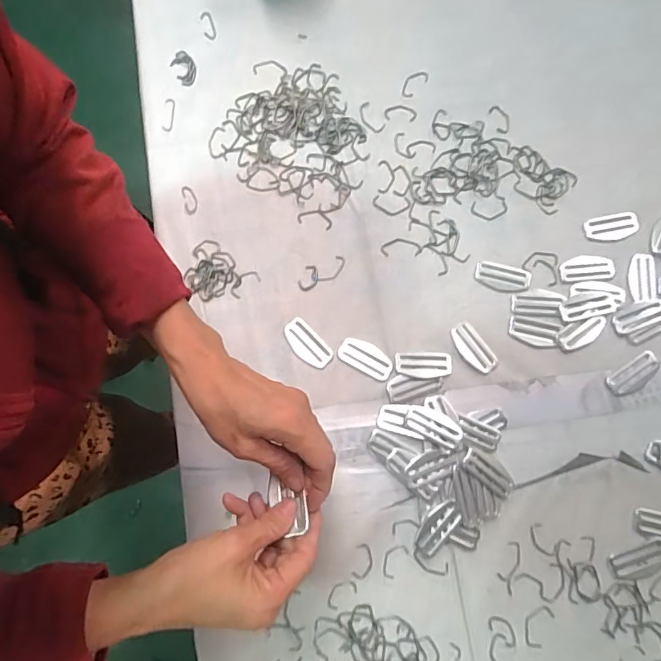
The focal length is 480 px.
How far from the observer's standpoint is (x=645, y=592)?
0.46 m

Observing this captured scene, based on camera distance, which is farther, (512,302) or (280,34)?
(280,34)

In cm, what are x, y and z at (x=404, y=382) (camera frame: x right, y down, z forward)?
(7.7, 5.5, 50.3)

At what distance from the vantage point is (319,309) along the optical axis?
52.5 centimetres

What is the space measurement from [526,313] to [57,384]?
463mm

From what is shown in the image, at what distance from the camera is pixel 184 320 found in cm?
33.4

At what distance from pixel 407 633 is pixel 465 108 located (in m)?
0.57

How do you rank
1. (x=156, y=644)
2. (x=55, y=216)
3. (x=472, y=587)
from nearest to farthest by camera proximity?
(x=55, y=216), (x=472, y=587), (x=156, y=644)

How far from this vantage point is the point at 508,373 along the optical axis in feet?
1.67

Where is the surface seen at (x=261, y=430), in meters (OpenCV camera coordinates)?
(-0.046, 0.067, 0.321)

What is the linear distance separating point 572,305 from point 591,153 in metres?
0.18

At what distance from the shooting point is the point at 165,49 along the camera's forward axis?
1.935ft

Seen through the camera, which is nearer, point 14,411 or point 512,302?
point 14,411

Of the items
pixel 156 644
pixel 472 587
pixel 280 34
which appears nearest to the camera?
pixel 472 587

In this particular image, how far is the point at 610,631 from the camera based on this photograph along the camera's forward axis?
1.497 feet

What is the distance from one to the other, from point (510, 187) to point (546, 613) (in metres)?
0.44

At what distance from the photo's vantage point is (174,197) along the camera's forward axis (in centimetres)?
55.3

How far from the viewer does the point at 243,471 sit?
1.616ft

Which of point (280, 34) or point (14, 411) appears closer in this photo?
point (14, 411)

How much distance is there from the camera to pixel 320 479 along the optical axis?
1.104 ft

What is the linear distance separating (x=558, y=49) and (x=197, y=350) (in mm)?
566

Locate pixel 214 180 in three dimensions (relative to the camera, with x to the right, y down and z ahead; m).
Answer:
(-0.135, -0.174, 0.557)

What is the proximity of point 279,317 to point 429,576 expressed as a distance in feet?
0.99
